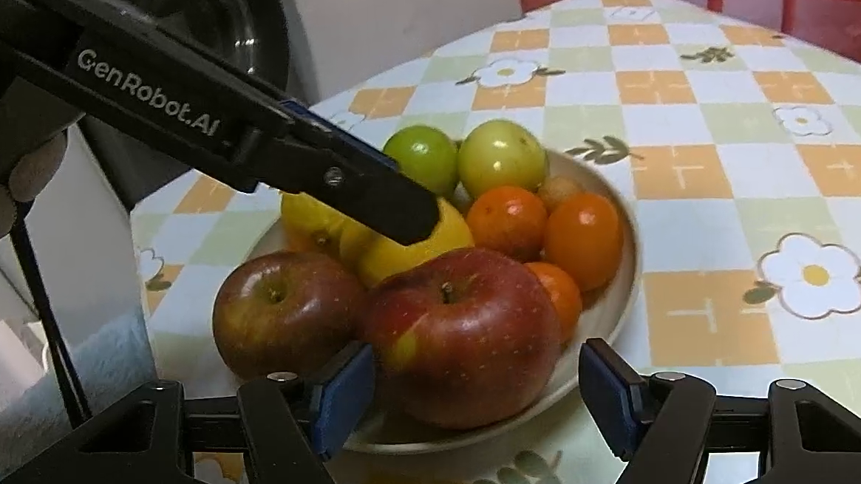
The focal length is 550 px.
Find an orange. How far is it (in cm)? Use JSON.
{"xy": [508, 219], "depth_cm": 24.3}
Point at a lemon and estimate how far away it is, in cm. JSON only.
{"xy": [372, 256], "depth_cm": 21.5}
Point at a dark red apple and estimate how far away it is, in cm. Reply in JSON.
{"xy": [286, 309], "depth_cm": 18.6}
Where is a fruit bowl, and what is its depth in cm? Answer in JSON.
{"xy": [384, 433], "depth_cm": 19.5}
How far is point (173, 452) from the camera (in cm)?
6.3
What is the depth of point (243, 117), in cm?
10.5
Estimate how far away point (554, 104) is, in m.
0.390
